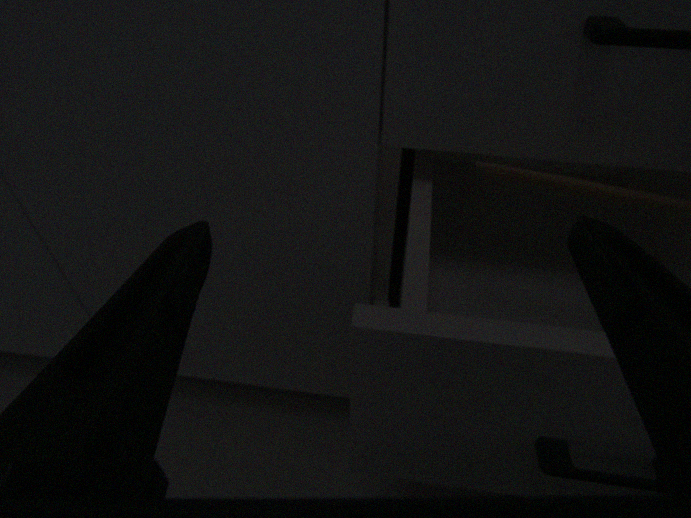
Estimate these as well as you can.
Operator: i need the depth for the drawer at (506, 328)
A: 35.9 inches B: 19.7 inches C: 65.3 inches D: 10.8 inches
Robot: D: 10.8 inches
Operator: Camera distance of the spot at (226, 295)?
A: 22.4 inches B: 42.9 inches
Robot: A: 22.4 inches
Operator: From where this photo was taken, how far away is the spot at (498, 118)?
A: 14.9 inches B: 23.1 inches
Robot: A: 14.9 inches
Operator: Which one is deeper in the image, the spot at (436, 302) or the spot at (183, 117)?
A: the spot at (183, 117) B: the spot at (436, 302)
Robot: B: the spot at (436, 302)
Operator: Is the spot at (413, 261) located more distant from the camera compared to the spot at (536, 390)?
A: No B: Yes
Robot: B: Yes
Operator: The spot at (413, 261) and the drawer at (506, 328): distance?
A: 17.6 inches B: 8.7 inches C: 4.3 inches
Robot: C: 4.3 inches
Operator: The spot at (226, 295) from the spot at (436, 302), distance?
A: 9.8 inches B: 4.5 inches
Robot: A: 9.8 inches
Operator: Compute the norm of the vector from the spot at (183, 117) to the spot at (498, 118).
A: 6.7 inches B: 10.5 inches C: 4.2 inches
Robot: B: 10.5 inches
